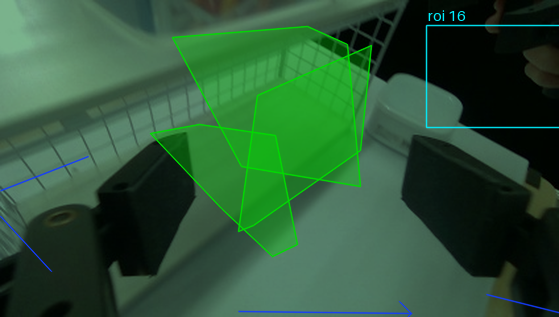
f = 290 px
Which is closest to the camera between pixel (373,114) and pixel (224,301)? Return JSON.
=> {"value": "pixel (224,301)"}
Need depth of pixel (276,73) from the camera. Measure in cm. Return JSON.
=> {"value_cm": 51.4}
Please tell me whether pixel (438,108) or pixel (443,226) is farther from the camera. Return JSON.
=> {"value": "pixel (438,108)"}
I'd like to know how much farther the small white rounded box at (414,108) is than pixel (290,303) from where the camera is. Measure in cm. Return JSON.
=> {"value_cm": 13.8}
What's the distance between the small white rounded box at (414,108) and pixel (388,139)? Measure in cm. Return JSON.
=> {"value_cm": 5.6}
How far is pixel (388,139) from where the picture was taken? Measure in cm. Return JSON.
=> {"value_cm": 42.7}
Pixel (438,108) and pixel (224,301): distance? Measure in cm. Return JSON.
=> {"value_cm": 37.9}
